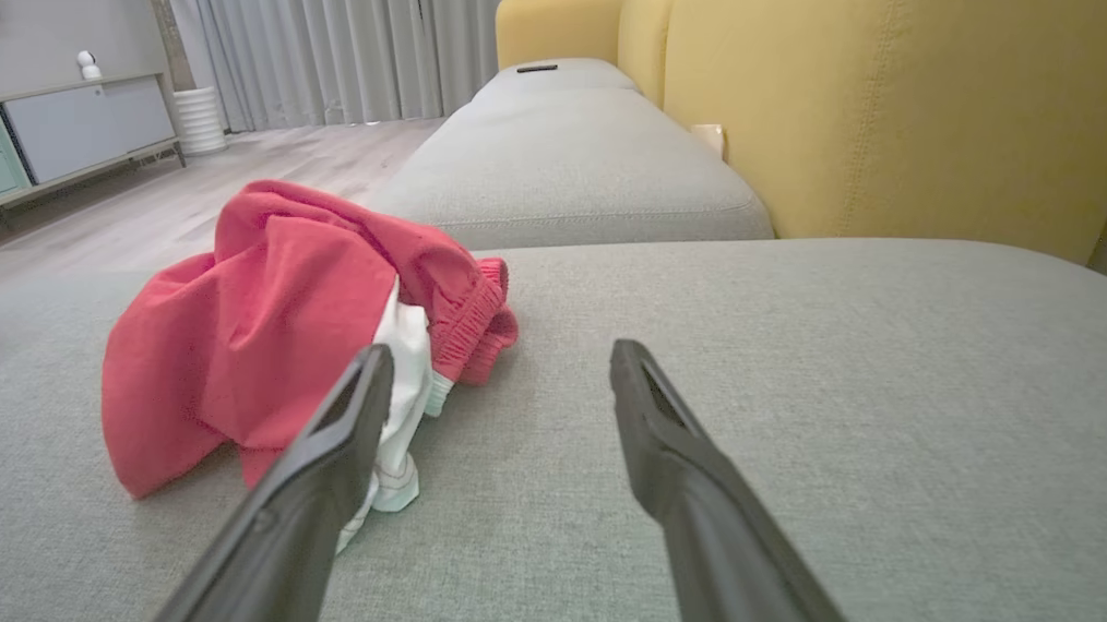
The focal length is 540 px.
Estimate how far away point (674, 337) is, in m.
0.307
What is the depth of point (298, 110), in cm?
385.0
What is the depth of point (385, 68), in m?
3.658
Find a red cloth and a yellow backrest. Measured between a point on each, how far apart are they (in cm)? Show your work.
Red cloth: pixel (243, 329), depth ≈ 20.9 cm
Yellow backrest: pixel (923, 39), depth ≈ 48.5 cm
Offset in the image plane ≈ 56.3 cm
Depth offset = 48.5 − 20.9 = 27.6 cm
Distance = √(offset in the image plane² + depth offset²) = √(56.3² + 27.6²) = 62.7 cm
